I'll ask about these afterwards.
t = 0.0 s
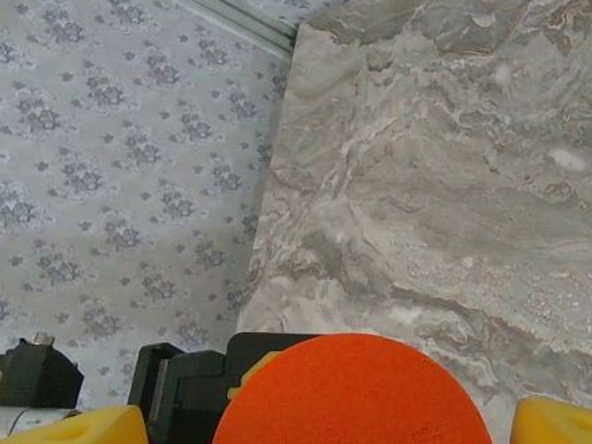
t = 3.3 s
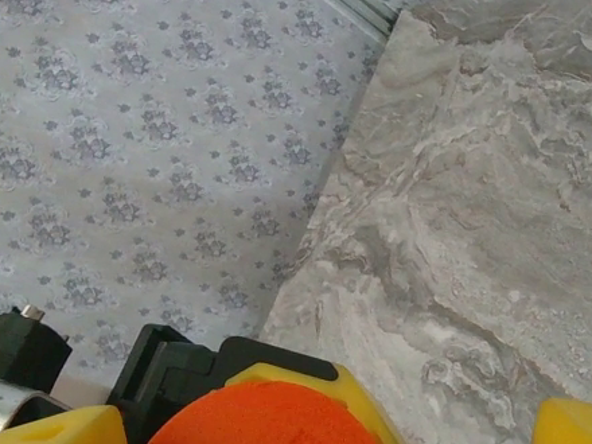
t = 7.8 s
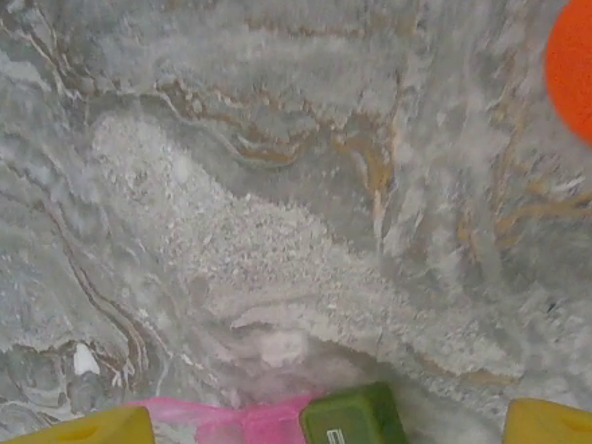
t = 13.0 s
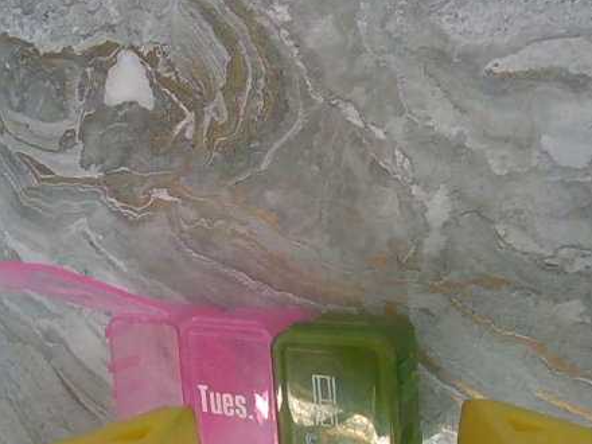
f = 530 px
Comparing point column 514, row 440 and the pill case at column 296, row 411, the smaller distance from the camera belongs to point column 514, row 440.
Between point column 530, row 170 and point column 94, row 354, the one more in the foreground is point column 530, row 170.
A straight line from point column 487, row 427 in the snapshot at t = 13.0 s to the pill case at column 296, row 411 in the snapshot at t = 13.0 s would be 5 cm long.
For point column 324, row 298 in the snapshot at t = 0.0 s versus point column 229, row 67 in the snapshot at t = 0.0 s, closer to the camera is point column 324, row 298 in the snapshot at t = 0.0 s.
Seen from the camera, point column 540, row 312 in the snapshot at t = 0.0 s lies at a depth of 38 cm.
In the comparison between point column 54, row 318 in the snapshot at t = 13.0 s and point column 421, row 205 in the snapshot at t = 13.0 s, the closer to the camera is point column 421, row 205 in the snapshot at t = 13.0 s.
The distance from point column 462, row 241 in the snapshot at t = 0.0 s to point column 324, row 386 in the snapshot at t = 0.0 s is 38 cm.
